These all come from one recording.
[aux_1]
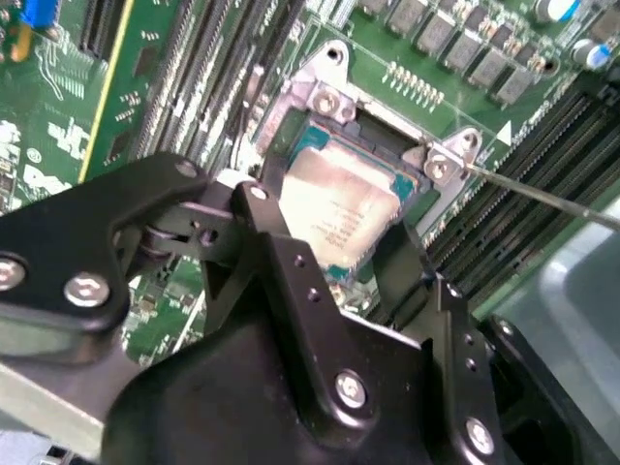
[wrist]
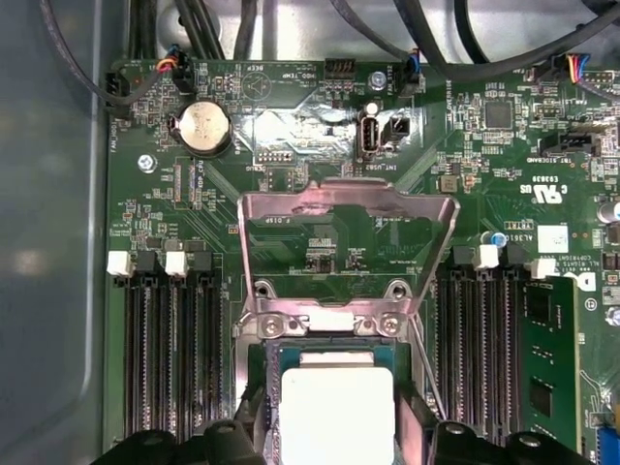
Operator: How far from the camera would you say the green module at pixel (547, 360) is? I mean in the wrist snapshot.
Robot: Approximately 13.8cm
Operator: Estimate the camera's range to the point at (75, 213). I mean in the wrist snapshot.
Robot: Approximately 13.7cm
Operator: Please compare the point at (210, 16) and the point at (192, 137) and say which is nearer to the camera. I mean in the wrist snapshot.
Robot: The point at (192, 137)
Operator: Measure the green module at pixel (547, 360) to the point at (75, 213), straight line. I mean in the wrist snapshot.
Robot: Approximately 17.9cm
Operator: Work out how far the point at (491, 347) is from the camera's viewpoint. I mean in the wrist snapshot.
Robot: Approximately 15.4cm
